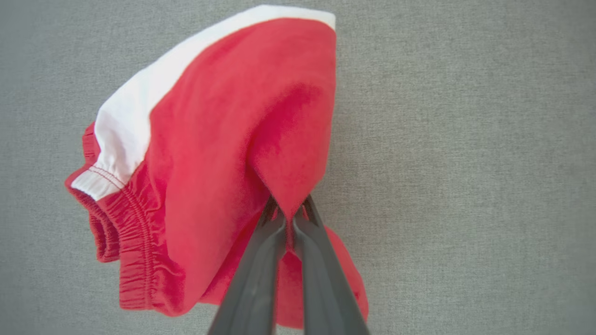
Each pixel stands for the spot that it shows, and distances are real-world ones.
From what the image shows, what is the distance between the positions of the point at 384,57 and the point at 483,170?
0.362 ft

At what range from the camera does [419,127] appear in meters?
0.17

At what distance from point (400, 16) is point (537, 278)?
0.22 m

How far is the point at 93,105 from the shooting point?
19.4 centimetres

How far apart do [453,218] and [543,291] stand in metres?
0.08

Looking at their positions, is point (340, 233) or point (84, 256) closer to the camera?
point (340, 233)

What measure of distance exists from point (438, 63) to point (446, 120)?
0.148 ft

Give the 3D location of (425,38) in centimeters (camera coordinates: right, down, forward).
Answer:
(9.9, -9.9, 17.3)

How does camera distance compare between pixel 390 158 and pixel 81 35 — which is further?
pixel 81 35

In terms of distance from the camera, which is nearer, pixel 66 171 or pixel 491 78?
pixel 491 78

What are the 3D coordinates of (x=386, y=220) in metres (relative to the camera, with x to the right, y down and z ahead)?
(0.065, 0.040, 0.167)

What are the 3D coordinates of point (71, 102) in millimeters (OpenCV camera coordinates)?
(-204, -58, 197)

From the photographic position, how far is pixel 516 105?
163 millimetres

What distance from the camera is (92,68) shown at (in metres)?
0.20

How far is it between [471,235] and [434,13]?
0.17 m

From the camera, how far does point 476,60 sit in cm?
16.9

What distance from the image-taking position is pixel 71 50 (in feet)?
0.67

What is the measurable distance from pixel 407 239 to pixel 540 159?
0.372ft

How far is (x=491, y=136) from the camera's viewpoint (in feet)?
0.54

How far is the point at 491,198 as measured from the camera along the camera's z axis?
16.0 cm

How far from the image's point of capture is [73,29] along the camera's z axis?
0.21 m
